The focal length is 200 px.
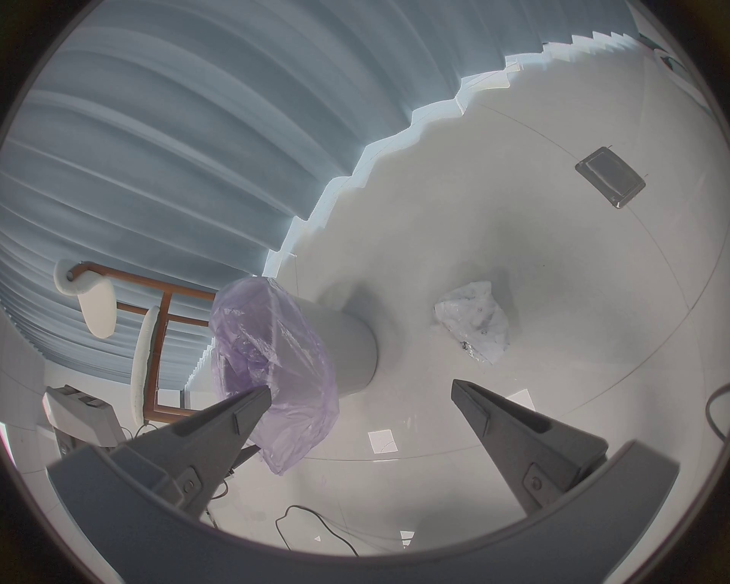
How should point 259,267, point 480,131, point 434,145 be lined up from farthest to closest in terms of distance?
point 259,267, point 434,145, point 480,131

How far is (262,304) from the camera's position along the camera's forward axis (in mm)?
232

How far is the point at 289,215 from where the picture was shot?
743mm

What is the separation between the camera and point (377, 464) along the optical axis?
1.066 ft

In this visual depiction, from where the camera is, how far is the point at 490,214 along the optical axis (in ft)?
1.04

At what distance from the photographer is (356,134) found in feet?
1.75

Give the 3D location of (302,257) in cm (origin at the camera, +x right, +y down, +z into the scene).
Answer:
(-22.6, -13.2, 69.4)

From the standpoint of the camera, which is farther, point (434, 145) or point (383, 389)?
point (434, 145)

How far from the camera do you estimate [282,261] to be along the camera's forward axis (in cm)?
79.8

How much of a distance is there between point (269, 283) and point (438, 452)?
387mm

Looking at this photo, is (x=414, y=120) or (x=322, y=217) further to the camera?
(x=322, y=217)

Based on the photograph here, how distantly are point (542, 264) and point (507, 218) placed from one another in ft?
0.35

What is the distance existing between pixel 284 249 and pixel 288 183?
28.7 centimetres

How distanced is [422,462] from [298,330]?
0.32 m

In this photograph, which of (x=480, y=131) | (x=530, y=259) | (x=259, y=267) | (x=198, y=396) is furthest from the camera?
(x=198, y=396)

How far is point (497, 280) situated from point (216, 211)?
809 millimetres

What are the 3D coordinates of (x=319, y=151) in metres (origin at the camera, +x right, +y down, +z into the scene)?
(-0.136, -0.424, 0.502)

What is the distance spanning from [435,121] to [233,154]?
1.987 ft

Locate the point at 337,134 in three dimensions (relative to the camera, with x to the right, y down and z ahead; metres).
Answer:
(-0.083, -0.485, 0.494)

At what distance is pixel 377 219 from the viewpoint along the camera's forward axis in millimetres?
500

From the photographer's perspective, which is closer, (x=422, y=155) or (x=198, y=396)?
(x=422, y=155)

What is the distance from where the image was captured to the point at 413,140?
0.49m

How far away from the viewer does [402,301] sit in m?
0.39
